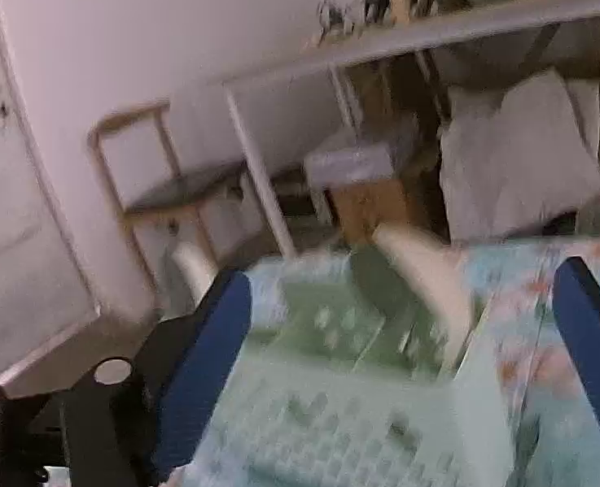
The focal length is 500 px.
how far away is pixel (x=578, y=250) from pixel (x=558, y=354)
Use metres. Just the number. 0.14
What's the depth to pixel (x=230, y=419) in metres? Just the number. 0.31
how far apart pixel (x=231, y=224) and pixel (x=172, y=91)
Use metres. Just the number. 0.62
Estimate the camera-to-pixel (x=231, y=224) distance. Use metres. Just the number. 2.18
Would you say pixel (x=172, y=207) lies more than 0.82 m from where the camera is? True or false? true
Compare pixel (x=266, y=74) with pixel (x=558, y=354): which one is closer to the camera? pixel (x=558, y=354)
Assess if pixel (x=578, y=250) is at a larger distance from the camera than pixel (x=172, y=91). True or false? false
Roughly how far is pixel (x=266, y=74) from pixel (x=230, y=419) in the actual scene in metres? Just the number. 1.15
